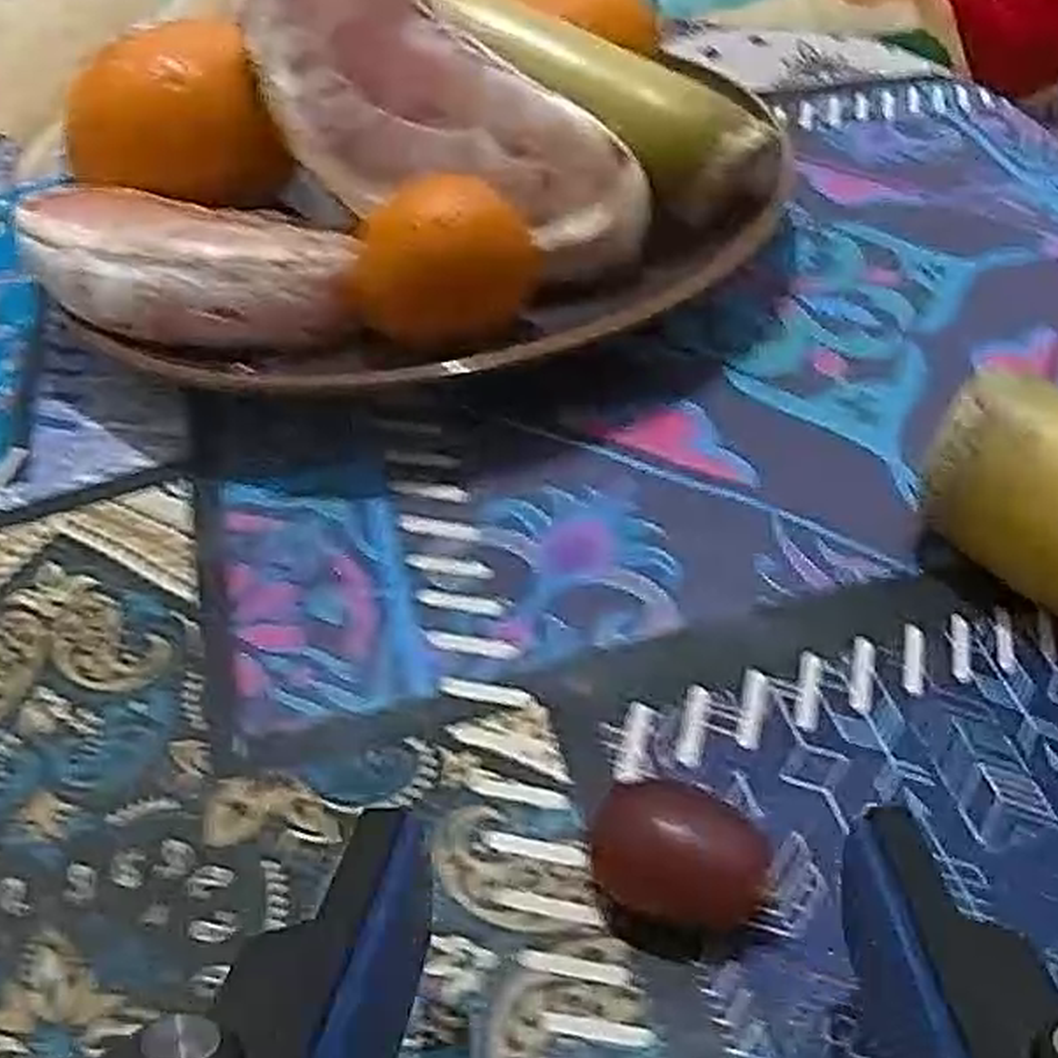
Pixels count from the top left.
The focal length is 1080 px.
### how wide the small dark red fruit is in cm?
Approximately 2.5 cm.

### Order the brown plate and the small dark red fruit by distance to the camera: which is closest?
The small dark red fruit.

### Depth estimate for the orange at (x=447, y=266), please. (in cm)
Approximately 20.2 cm.

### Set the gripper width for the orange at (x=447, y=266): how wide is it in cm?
Approximately 3.6 cm.

